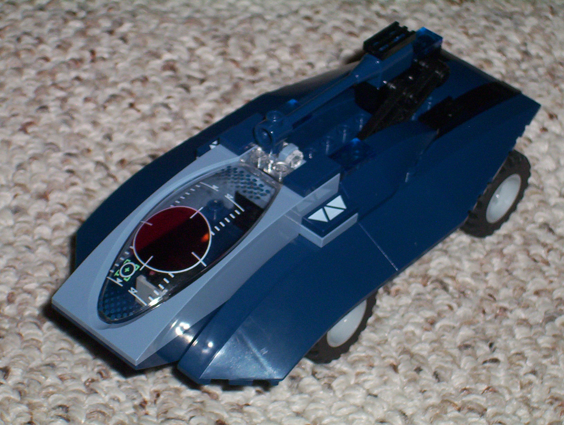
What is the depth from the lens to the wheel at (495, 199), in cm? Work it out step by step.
Edges: (525, 156), (472, 235)
Physical span across the line of sight ≈ 3.0 cm
Span in pixels = sqrt((525 - 472)^2 + (235 - 156)^2) = 95 px
Focal length ≈ 2020 px
Distance = focal length * physical span / span in pixels = 2020 * 3.0 / 95 = 63.8 cm
